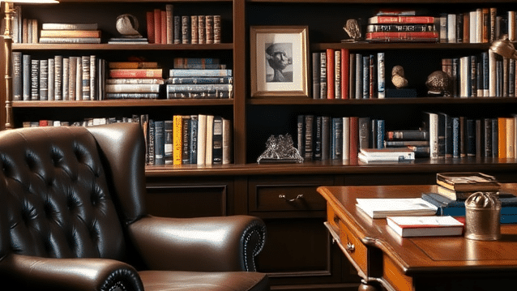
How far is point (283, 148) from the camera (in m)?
4.531
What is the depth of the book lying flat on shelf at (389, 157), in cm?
450.4
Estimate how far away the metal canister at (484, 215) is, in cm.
248.6
